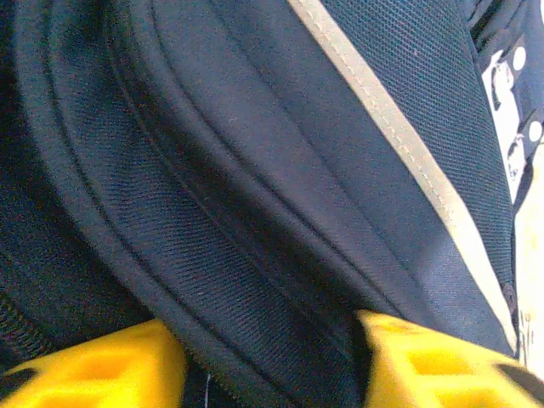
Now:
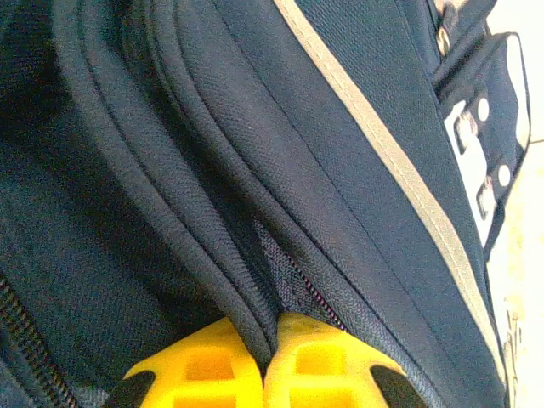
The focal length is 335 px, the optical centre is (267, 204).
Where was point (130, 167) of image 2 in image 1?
moved
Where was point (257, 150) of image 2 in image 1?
moved
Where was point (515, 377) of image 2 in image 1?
hidden
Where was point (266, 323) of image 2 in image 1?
on the gripper
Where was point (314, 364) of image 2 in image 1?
moved
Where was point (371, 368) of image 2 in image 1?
on the gripper
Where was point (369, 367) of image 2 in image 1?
on the gripper
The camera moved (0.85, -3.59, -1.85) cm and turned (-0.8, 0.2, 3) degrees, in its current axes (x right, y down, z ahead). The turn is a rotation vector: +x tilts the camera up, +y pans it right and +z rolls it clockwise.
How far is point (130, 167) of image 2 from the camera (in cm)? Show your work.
In image 1: it moved, so can't triangulate
Depth by eye ≈ 6.4 cm
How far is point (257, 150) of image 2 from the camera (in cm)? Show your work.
In image 1: it moved, so can't triangulate
Depth by eye ≈ 7.8 cm
